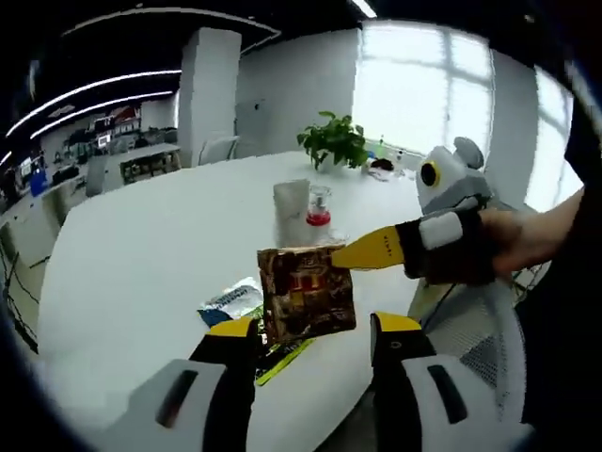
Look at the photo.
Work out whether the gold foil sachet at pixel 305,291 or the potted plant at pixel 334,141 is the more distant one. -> The potted plant.
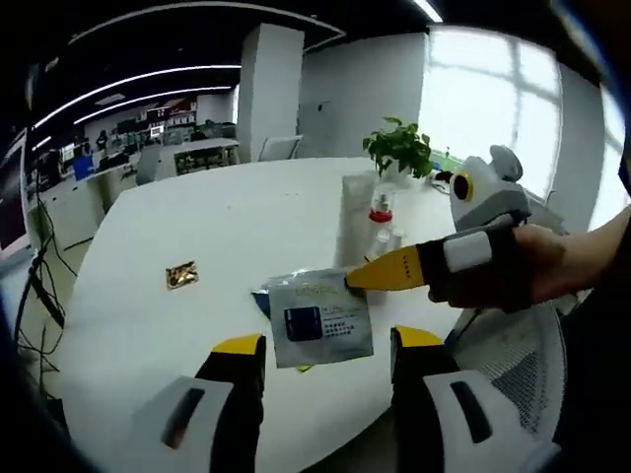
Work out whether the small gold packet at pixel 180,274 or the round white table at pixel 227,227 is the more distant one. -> The round white table.
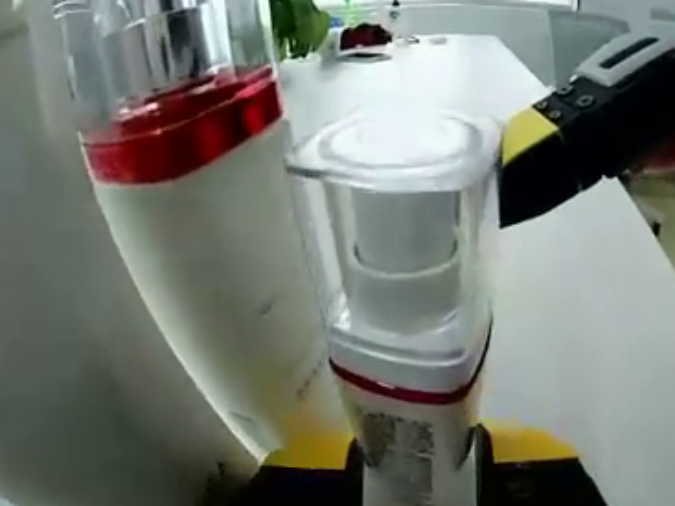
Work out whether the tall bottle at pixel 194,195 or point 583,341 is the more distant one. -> Point 583,341.
